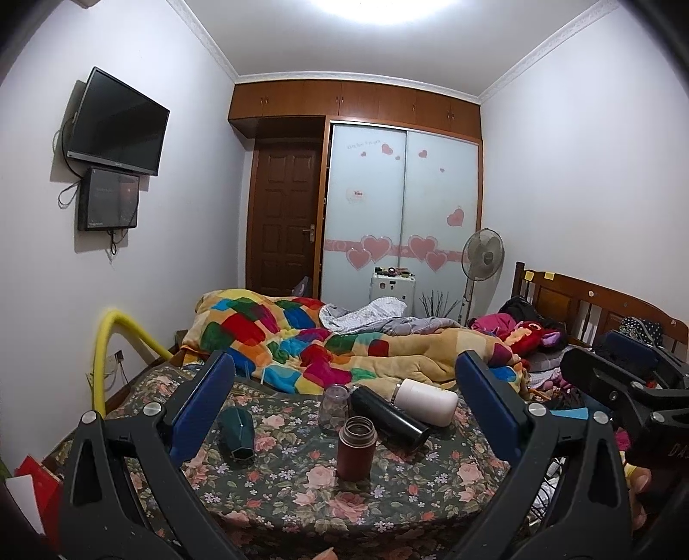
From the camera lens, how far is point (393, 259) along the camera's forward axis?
2.421 meters

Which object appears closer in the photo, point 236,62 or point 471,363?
point 471,363

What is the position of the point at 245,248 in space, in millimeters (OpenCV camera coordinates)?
(-1197, -352, 3010)

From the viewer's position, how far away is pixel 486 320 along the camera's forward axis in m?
1.515

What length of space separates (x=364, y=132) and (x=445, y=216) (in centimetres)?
110.7

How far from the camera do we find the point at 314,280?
2.415m

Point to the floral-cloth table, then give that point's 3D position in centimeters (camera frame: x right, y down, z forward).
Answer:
[302, 496], at (-7.0, 35.6, 31.9)

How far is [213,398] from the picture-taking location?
91 mm

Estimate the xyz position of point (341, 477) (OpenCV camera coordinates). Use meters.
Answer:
(-0.006, 0.343, 0.361)

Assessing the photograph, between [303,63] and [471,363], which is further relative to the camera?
[303,63]

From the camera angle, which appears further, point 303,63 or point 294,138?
point 294,138

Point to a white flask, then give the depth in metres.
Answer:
(426, 401), 0.493 metres

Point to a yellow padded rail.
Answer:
[100,359]

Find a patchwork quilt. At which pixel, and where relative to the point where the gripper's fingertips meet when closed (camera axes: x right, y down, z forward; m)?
(302,340), offset (-0.181, 0.230, 0.951)

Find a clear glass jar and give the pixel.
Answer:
(334, 407)

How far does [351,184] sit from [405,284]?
102.1 centimetres

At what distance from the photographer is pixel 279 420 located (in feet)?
1.659

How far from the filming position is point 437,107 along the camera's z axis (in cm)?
213.5

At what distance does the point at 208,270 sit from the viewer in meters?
2.256

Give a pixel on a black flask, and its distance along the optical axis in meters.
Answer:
(390, 418), 0.462 meters

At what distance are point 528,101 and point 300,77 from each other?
209.2cm

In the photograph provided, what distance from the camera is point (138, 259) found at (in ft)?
4.041

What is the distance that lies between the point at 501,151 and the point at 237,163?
2.734 meters
